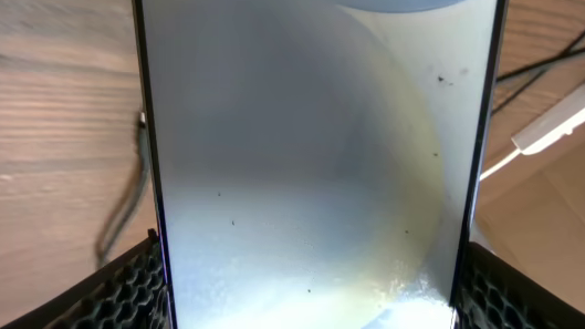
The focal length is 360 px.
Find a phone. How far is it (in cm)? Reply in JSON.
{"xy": [320, 34], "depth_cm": 7.0}
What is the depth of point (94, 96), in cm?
14.5
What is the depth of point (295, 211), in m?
0.081
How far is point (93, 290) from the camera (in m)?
0.064
